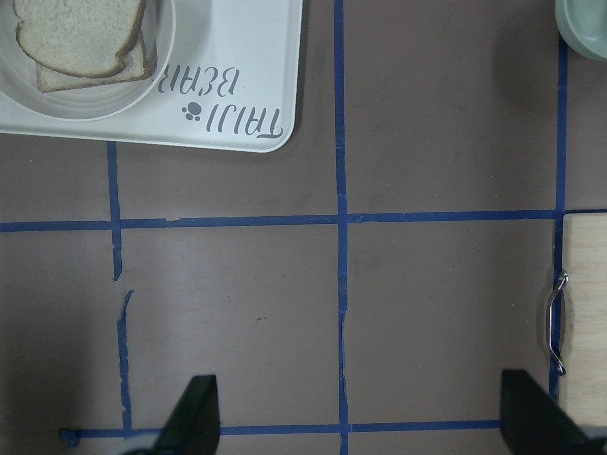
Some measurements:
By how much, and which way, is the bread at (79, 16) off to the side of the gripper? No need to be exact.
Left: 0.24 m.
fingertips to the bread at (79, 16), forward component along the approach axis only? No need to be exact.
0.30 m.
Should the arm shift up or down, in the image from its camera, to be aimed at the bread at (79, 16)?
Up.
